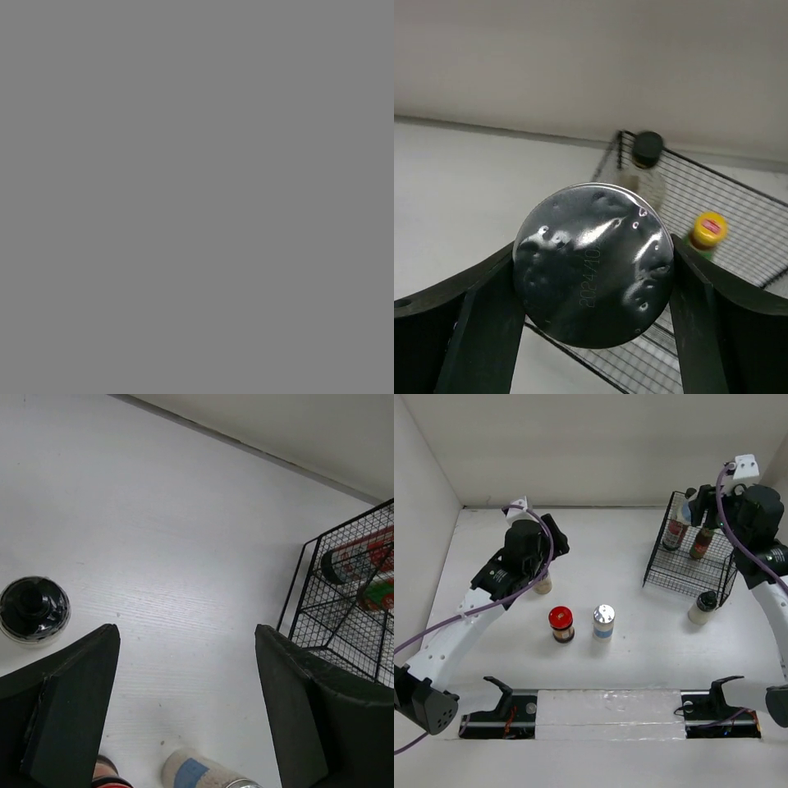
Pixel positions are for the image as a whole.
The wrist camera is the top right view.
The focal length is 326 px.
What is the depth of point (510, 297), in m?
0.114
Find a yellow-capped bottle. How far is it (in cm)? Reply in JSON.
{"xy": [708, 230], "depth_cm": 31.8}
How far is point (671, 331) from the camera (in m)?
0.472
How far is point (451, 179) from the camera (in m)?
0.620
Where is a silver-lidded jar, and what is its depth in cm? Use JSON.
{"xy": [592, 263], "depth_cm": 10.8}
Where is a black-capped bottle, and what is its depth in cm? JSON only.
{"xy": [647, 152], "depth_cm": 29.0}
